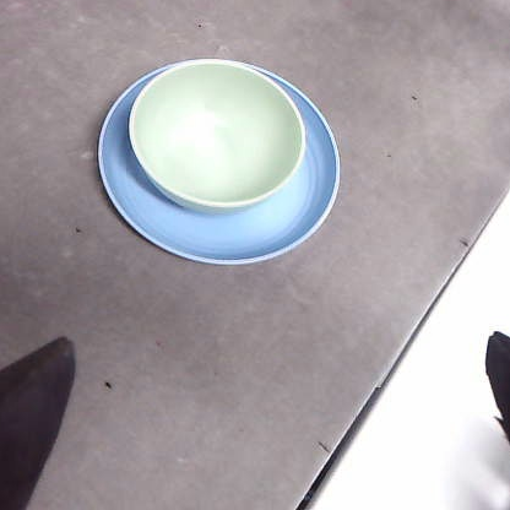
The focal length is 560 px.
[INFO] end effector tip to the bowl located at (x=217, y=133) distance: 38.6 cm
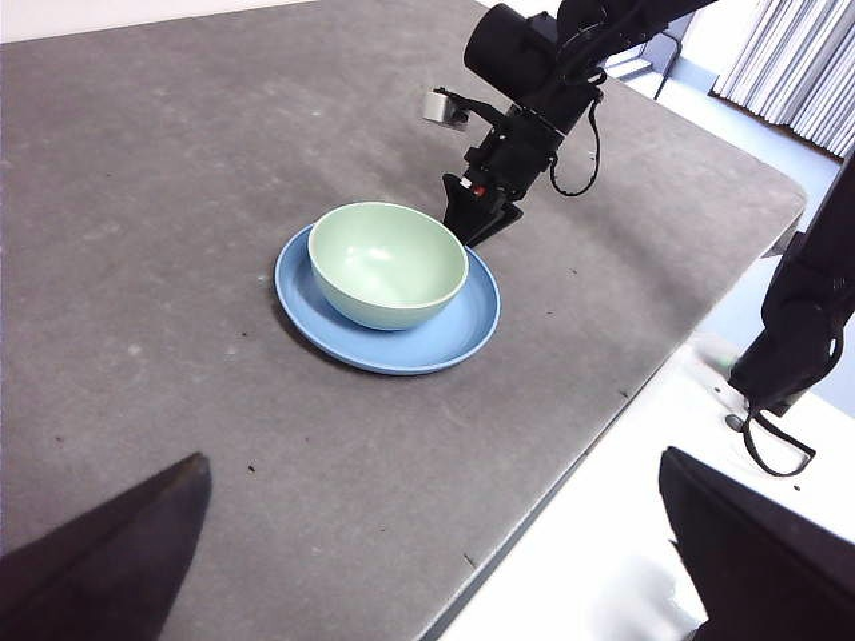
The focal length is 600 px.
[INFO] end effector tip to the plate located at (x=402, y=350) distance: 38.7 cm
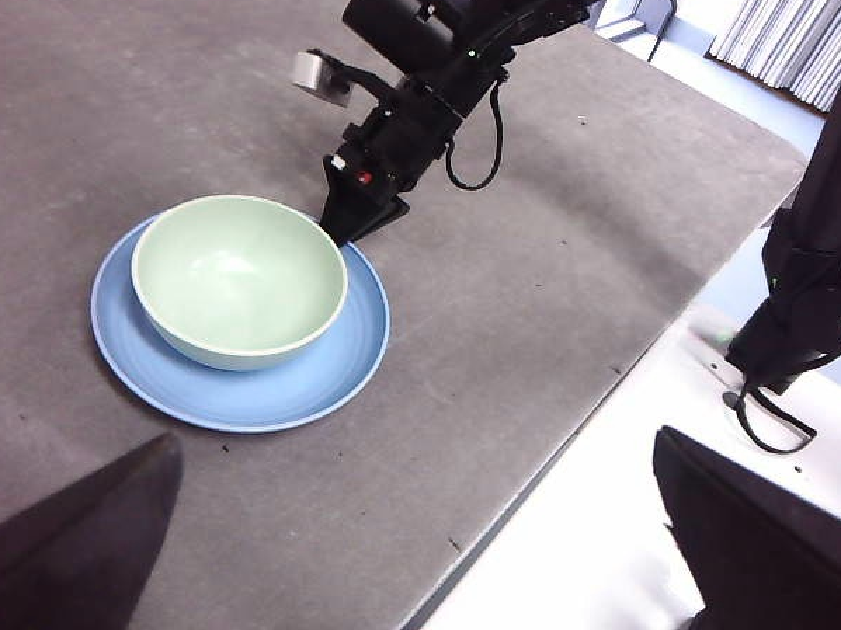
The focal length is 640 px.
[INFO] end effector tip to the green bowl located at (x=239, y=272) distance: 40.3 cm
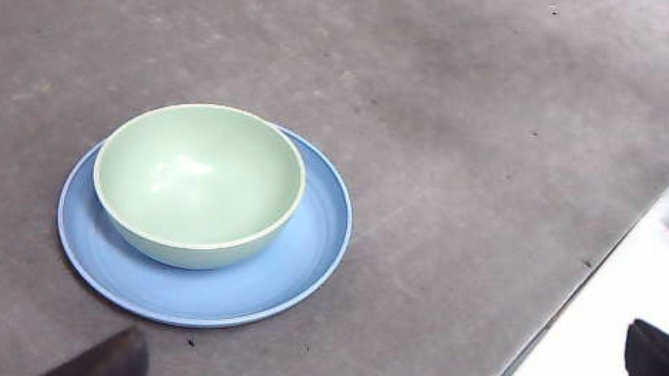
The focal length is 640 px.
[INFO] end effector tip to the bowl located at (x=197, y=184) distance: 41.3 cm
